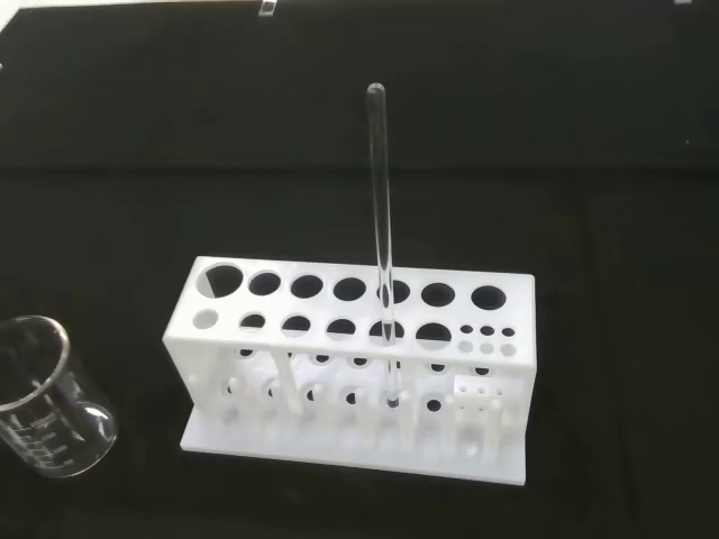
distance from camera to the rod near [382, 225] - 365mm
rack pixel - [360, 371]
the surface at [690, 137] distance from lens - 653mm
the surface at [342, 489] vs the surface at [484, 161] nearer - the surface at [342, 489]
